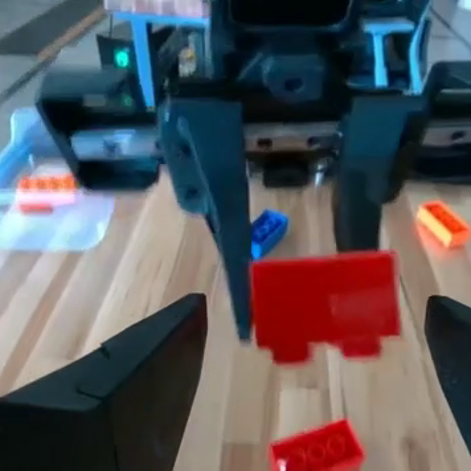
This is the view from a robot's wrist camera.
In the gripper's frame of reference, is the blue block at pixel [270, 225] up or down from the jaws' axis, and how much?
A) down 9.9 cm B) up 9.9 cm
A) down 9.9 cm
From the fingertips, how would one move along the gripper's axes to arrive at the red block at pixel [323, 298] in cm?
Left 0.2 cm, up 1.1 cm and back 1.1 cm.
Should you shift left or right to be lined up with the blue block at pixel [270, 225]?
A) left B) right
A) left
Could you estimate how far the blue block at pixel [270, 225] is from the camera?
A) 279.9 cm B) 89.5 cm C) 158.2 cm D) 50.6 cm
D) 50.6 cm
